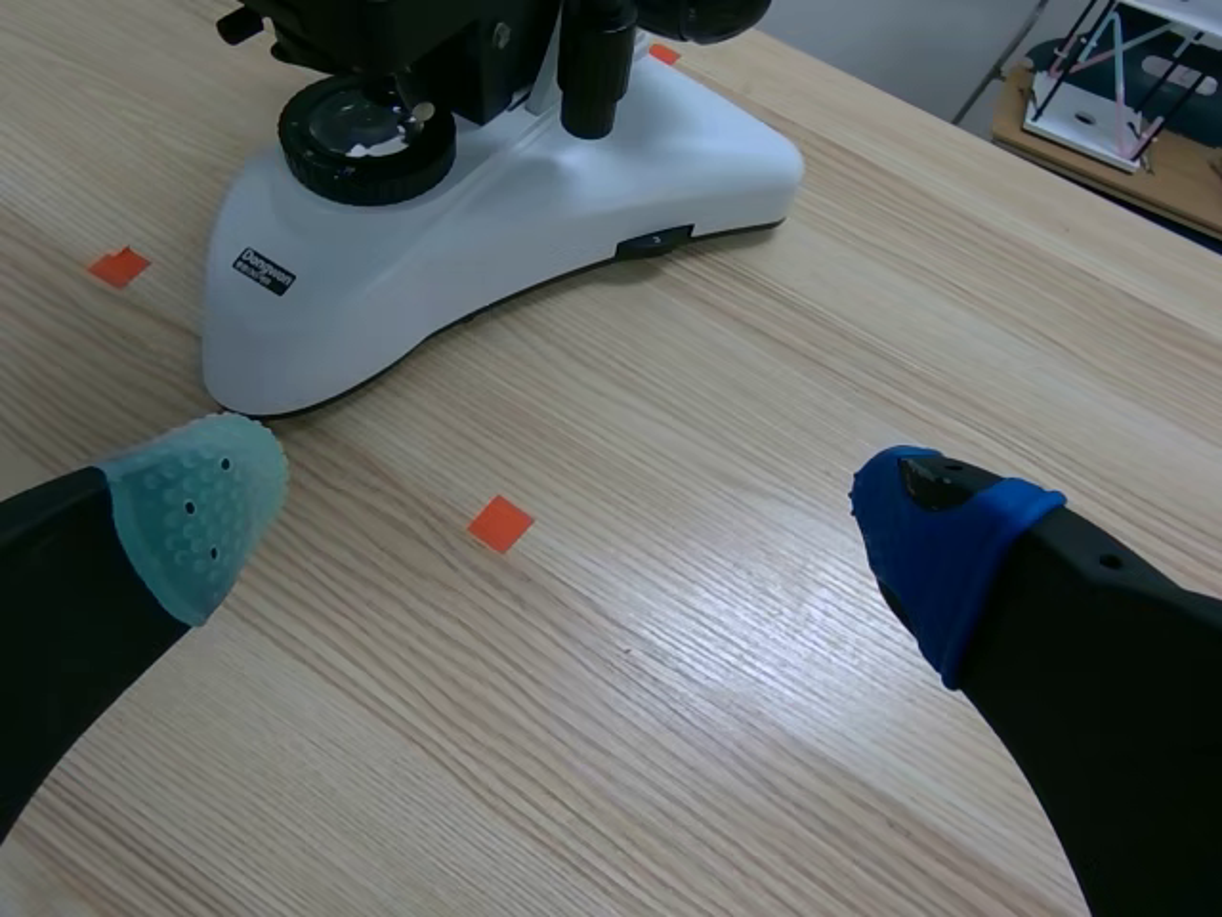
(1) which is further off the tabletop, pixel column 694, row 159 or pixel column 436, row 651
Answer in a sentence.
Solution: The one that's higher is pixel column 694, row 159.
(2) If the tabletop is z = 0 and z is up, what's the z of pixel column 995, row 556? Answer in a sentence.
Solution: Measured up from the tabletop, pixel column 995, row 556 is at 208 millimetres.
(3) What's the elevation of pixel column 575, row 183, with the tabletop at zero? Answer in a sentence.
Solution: Pixel column 575, row 183 is 56 millimetres above the tabletop.
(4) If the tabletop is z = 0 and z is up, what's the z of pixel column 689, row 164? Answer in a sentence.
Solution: Relative to the tabletop, the height of pixel column 689, row 164 is 46 millimetres.
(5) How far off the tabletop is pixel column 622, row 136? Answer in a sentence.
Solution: Measured up from the tabletop, pixel column 622, row 136 is at 55 millimetres.
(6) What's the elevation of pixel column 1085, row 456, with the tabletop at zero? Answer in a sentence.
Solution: Pixel column 1085, row 456 is 0 millimetres above the tabletop.
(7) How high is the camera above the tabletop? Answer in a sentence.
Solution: The camera is 283 millimetres above the tabletop.
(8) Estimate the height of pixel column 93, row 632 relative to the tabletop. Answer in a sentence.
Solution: Measured up from the tabletop, pixel column 93, row 632 is at 192 millimetres.
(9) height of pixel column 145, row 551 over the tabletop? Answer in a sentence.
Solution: Measured up from the tabletop, pixel column 145, row 551 is at 191 millimetres.
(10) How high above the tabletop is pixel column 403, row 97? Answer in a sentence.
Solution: Measured up from the tabletop, pixel column 403, row 97 is at 97 millimetres.
